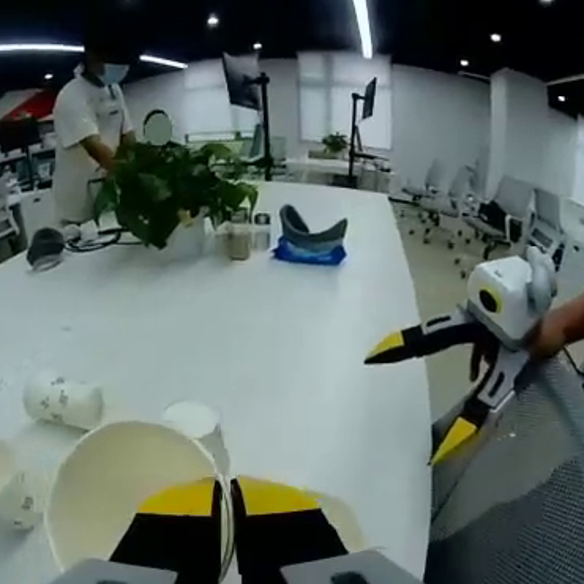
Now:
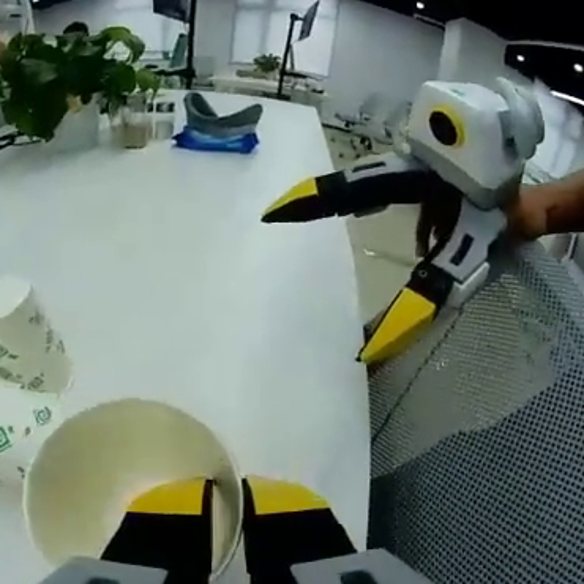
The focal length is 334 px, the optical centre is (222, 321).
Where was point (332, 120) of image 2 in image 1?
[399, 195]
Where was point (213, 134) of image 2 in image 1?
[307, 248]
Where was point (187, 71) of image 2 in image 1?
[264, 160]
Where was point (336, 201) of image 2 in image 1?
[417, 347]
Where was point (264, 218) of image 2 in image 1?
[365, 361]
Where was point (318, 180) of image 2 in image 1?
[403, 333]
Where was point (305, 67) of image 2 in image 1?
[370, 142]
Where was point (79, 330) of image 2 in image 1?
[229, 435]
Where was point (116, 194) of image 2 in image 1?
[234, 313]
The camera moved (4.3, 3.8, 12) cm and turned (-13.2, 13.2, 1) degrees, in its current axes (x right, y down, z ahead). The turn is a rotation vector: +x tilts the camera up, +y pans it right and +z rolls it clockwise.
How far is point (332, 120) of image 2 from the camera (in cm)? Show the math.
Same point in image 1: (399, 195)
Lens distortion: too large to triangulate
Depth by eye ≈ 433.1 cm
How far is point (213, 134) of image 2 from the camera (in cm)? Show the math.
Same point in image 1: (307, 248)
Lens distortion: too large to triangulate
Depth by eye ≈ 62.0 cm
